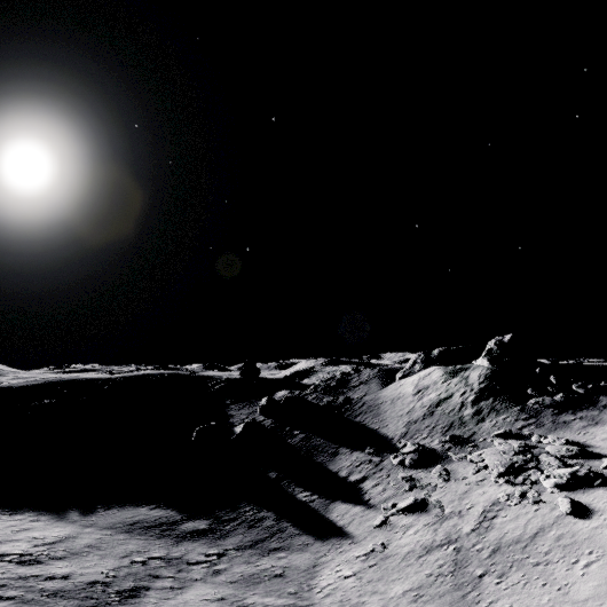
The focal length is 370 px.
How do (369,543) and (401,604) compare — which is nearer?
(401,604)

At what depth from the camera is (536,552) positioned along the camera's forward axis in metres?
16.7

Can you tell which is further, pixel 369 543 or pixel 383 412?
pixel 383 412

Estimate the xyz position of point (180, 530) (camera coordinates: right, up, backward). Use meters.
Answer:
(-7.91, -14.65, -23.25)

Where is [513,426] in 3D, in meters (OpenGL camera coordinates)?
(14.87, -8.97, -27.29)

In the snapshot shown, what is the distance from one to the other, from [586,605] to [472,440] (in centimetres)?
1418

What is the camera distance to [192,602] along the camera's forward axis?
53.9 feet

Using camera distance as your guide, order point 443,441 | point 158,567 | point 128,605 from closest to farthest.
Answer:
point 128,605 → point 158,567 → point 443,441

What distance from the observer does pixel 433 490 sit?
76.6ft

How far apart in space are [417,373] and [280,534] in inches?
955

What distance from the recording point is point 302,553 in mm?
20665

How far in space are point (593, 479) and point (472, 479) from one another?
19.6 ft

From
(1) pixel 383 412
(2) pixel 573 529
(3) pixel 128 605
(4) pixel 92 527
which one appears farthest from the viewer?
(1) pixel 383 412

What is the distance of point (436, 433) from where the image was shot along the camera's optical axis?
2988cm

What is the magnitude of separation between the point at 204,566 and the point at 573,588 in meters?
16.4

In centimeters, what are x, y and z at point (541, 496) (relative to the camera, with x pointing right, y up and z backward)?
(1211, -1004, -1981)

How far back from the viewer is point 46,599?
15619 mm

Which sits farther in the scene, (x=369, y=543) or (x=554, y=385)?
(x=554, y=385)

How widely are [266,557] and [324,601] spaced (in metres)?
4.55

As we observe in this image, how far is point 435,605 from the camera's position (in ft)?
50.4

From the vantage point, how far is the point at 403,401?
119 feet

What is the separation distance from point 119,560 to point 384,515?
14.9 meters

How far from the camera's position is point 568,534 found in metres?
16.9
